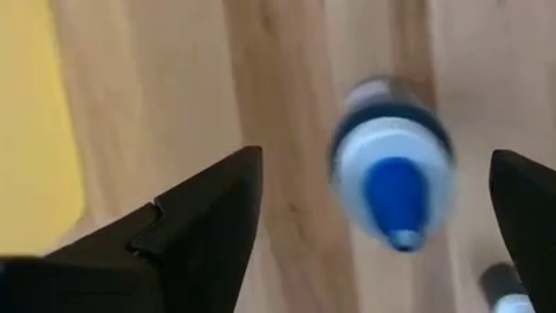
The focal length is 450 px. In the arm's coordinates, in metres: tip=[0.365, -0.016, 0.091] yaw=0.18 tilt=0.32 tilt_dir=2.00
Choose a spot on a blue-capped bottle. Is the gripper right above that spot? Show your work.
Blue-capped bottle: at (397, 180)
Where the gripper would land: (386, 171)
Gap right in the image: about 0.002 m
Gap up in the image: about 0.002 m
Image right, in the arm's axes = (cos(yaw), sin(yaw)) = (cos(0.18), sin(0.18)) = (0.984, 0.179)
Image up, in the arm's axes = (-sin(yaw), cos(yaw)) = (-0.179, 0.984)
Move = gap right * image right + gap up * image up = 0.002 * (0.984, 0.179) + 0.002 * (-0.179, 0.984) = (0.002, 0.002) m
Goal = tip + move = (0.365, -0.016) + (0.002, 0.002) = (0.367, -0.014) m
Distance to move = sqrt(0.002^2 + 0.002^2) = 0.003 m
Lined up (within 0.02 m)? 0.003 < 0.02, so yes
